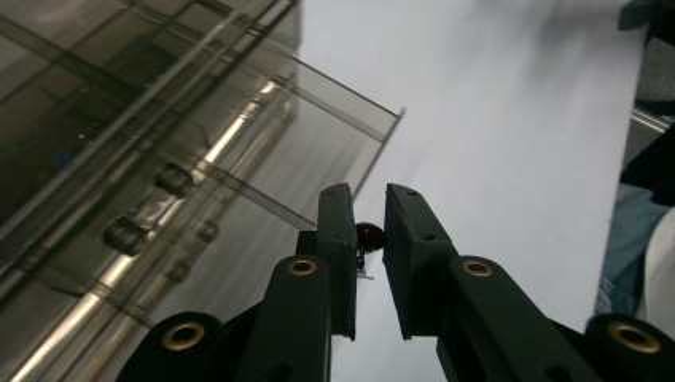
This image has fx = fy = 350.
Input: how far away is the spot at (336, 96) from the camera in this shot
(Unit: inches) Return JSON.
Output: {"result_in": 7.7}
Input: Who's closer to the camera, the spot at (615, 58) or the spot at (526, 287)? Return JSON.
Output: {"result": "spot at (526, 287)"}
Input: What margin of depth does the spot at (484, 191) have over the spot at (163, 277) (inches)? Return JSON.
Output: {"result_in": 2.7}
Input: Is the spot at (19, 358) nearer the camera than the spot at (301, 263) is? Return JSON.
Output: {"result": false}
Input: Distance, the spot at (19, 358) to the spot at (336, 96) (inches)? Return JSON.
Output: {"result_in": 6.7}
